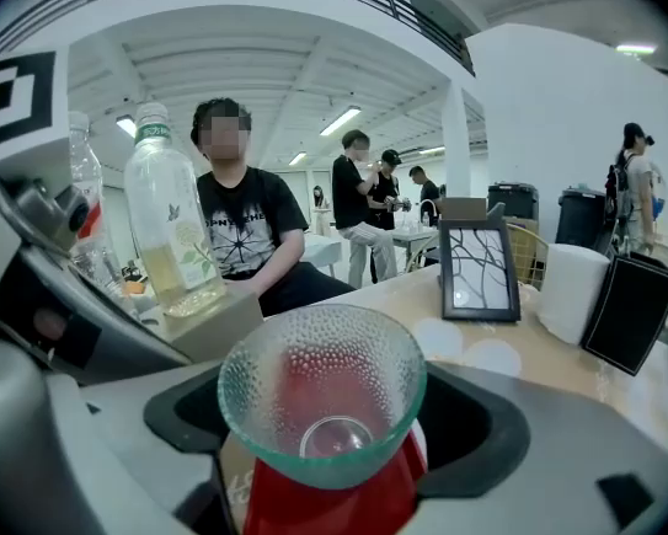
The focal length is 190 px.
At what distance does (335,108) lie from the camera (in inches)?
99.02

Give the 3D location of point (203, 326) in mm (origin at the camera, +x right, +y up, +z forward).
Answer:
(-124, -57, 151)

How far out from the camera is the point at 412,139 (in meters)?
3.782

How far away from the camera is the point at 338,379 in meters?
0.102

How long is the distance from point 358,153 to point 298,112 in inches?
85.16

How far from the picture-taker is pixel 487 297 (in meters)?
0.209

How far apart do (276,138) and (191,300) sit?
405.4 centimetres

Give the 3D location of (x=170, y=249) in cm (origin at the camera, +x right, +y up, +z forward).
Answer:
(-15.4, 1.8, 14.1)

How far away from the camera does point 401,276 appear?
1.233 ft

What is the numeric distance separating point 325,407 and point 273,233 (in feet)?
2.117

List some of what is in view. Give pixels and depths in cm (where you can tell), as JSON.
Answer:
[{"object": "red tray", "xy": [330, 512]}, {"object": "cup", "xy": [319, 370], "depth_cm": 10.2}]

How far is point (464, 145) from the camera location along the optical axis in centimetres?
168.8

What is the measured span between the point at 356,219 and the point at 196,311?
1.403 metres

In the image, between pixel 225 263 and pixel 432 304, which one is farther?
pixel 225 263

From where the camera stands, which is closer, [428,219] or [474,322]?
[474,322]

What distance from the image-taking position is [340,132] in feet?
11.272

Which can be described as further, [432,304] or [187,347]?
[432,304]

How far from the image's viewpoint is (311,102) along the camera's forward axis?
225.4 centimetres
